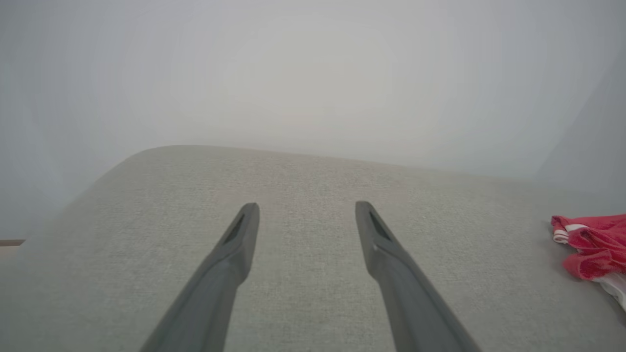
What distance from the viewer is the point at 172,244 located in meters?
0.237

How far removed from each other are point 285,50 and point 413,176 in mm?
350

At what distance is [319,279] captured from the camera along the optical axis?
22.0cm

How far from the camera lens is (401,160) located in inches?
25.19

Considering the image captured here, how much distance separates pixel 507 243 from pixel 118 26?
0.729 meters

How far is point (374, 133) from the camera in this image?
0.597m

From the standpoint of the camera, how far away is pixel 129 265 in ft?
0.705

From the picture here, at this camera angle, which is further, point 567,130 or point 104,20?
point 567,130

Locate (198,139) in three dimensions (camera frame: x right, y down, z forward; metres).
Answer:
(-0.276, -0.073, 0.587)

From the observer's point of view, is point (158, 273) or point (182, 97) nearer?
point (158, 273)

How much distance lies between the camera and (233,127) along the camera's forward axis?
1.889 ft

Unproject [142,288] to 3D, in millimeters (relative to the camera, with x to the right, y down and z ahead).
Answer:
(-143, 101, 199)

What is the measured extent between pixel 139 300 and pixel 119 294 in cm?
2.0

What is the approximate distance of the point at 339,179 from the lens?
1.196 ft

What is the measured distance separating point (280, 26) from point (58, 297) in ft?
1.622

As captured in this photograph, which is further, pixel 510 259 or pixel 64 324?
pixel 510 259

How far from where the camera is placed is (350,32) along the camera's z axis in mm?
468
